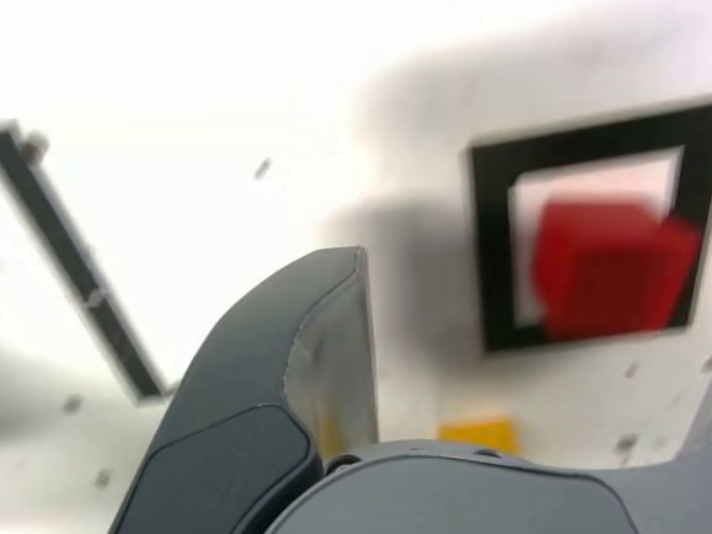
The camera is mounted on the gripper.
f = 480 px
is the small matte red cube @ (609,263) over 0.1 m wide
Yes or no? No.
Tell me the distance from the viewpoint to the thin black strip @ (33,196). 0.202 m.
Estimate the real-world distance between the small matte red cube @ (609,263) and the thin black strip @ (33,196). 0.230 m.
